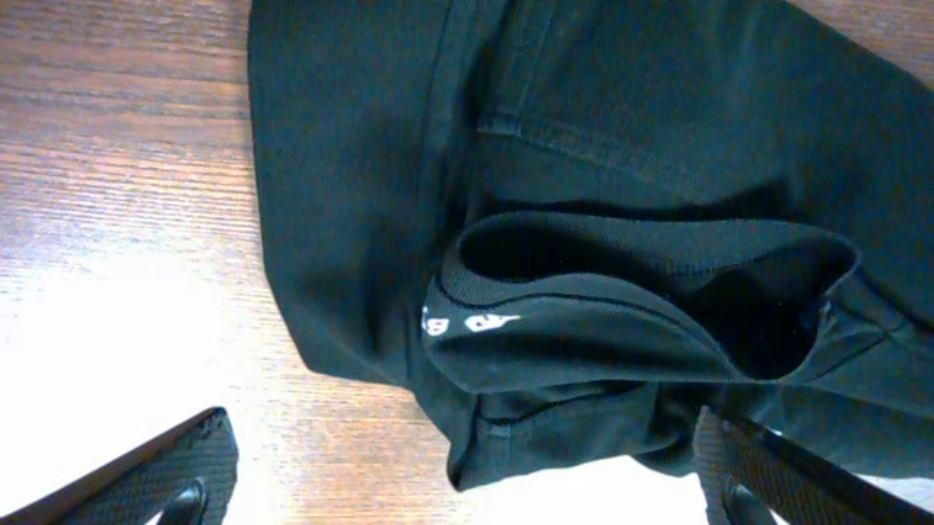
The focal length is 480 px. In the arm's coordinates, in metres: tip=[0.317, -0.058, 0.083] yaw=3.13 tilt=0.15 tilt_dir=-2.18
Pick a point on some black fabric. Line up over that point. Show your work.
Black fabric: at (599, 190)
Spot straight below the gripper: (447, 287)
Gap right in the image: about 0.056 m
Gap up in the image: about 0.033 m
Image right, in the arm's axes = (cos(yaw), sin(yaw)) = (cos(3.13), sin(3.13)) = (-1.000, 0.012)
Image up, in the arm's axes = (-sin(yaw), cos(yaw)) = (-0.012, -1.000)
Move = gap right * image right + gap up * image up = 0.056 * (-1.000, 0.012) + 0.033 * (-0.012, -1.000) = (-0.056, -0.032) m
New position = tip + move = (0.317, -0.058) + (-0.056, -0.032) = (0.261, -0.090) m
Length of the move = sqrt((-0.056)^2 + (-0.032)^2) = 0.064 m
Already lined up (within 0.02 m)? 0.064 >= 0.02, so no
